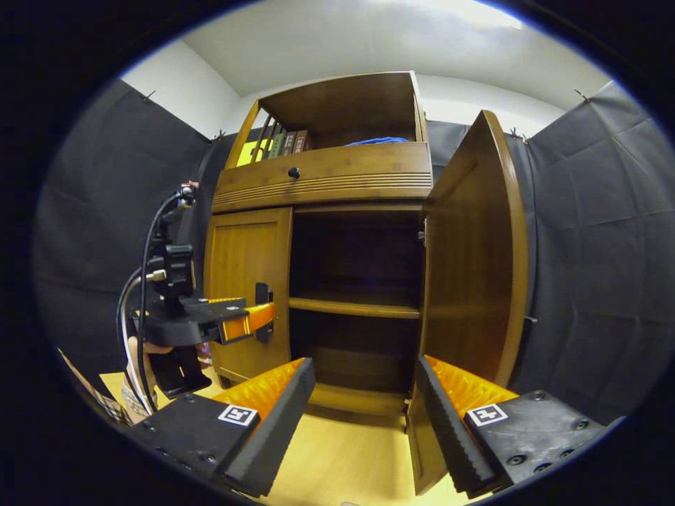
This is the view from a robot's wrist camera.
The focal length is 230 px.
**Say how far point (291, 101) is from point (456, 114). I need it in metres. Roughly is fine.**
I get 1.04 metres.

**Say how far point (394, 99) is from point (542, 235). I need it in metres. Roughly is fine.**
I get 0.95 metres.

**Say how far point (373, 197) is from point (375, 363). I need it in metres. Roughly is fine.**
I get 0.61 metres.

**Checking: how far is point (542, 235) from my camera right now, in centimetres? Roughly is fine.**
Roughly 73 centimetres from the viewpoint.

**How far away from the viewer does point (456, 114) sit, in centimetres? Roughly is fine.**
Around 103 centimetres.

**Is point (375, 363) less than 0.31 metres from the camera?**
no

